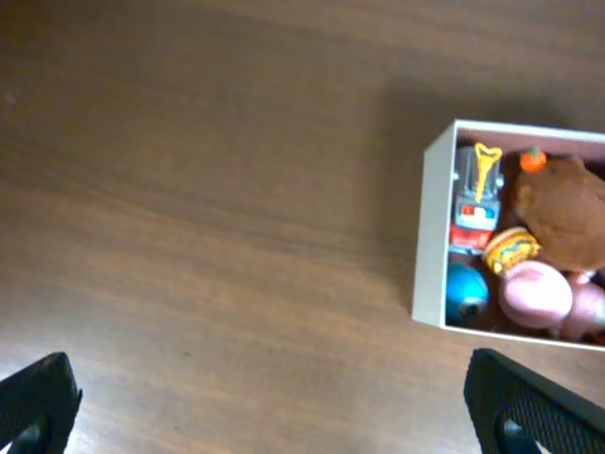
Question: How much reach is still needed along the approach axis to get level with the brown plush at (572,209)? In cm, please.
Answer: Approx. 27.3 centimetres.

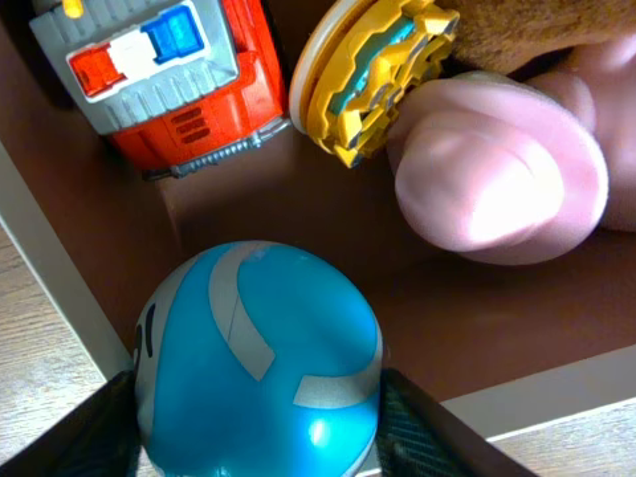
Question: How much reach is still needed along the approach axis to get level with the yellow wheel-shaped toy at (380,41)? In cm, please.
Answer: Approx. 5.1 centimetres.

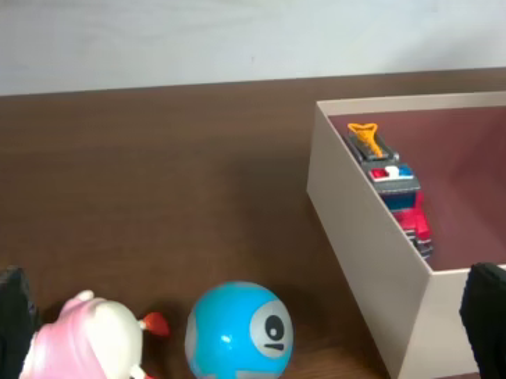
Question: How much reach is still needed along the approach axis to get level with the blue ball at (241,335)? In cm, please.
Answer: Approx. 8.6 centimetres.

